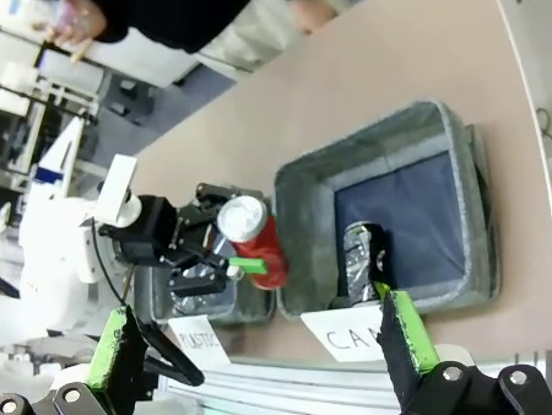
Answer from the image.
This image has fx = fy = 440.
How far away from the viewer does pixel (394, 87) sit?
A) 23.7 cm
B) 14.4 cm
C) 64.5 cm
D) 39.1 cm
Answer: C
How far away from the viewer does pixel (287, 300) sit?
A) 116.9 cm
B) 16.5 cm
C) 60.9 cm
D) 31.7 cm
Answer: C
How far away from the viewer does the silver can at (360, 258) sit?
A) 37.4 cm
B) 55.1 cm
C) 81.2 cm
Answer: B
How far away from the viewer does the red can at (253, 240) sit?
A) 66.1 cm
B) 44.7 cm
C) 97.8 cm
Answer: B
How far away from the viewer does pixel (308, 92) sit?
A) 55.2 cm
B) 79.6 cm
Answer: B
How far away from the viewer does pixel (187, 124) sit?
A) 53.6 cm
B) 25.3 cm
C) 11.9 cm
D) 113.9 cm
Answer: D
